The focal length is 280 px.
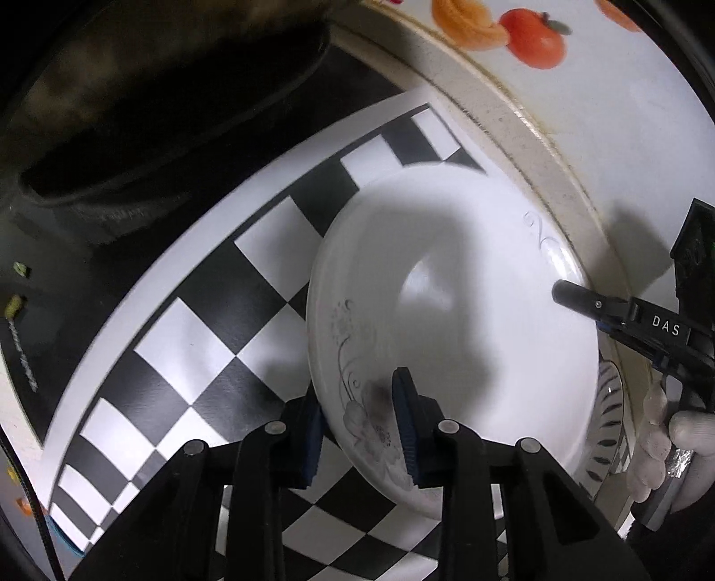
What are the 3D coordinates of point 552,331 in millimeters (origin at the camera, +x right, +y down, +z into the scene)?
(148, 23, 172)

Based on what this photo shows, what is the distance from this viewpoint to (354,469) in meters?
0.138

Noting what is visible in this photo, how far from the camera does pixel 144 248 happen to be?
11.0 cm

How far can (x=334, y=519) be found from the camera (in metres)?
0.129

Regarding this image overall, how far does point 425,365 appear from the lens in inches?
5.72

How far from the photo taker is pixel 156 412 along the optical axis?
107mm

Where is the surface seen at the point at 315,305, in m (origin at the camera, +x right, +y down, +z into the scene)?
(-0.018, 0.001, 0.108)

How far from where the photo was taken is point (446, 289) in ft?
0.514

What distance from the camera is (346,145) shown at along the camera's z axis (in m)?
0.152

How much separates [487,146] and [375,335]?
21.8 cm

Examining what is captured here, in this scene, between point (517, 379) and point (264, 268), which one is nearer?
point (264, 268)

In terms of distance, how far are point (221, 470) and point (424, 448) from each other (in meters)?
0.060

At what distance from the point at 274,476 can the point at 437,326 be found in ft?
0.392

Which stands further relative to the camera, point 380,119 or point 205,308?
point 380,119

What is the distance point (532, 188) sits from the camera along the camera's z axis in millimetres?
225

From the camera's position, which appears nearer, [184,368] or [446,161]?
[184,368]

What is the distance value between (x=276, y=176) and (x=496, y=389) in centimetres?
18.6

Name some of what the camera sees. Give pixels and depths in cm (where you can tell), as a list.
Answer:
- black-and-white checkered mat [214, 339]: 12.3 cm
- striped white bowl [607, 429]
